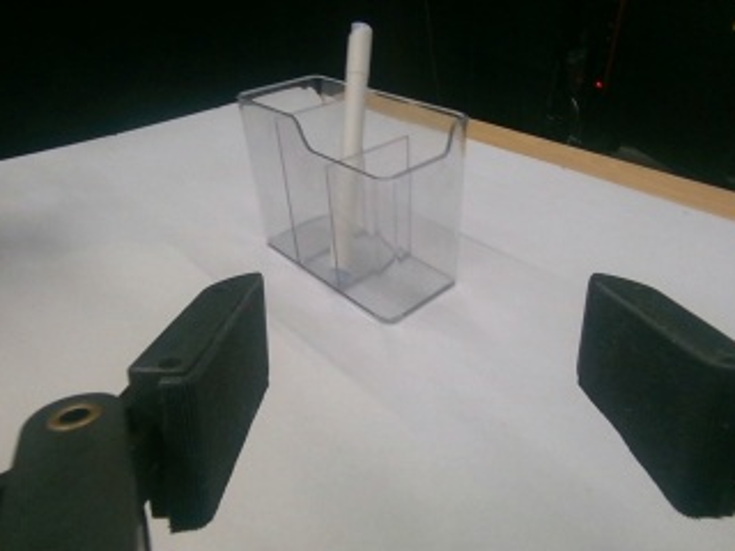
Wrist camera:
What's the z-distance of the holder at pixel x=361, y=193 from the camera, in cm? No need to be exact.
23 centimeters
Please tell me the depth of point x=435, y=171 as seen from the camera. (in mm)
243 millimeters
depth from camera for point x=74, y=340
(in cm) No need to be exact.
27 centimeters
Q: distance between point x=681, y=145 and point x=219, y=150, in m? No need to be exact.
1.80 meters
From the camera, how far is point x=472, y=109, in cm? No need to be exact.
178 centimeters
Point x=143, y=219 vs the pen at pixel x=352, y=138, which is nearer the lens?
The pen at pixel x=352, y=138
